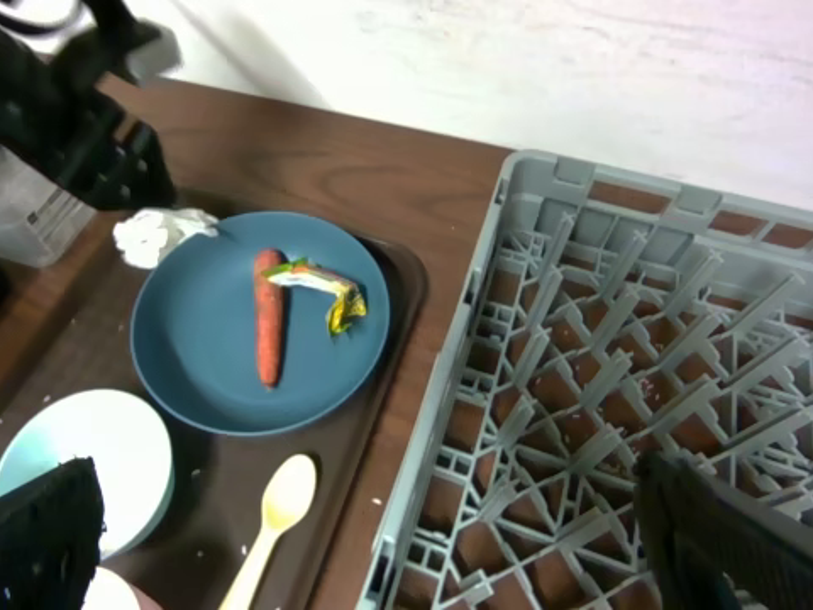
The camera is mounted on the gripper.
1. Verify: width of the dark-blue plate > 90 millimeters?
Yep.
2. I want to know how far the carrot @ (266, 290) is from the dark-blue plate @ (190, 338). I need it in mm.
76
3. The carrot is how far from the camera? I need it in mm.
461
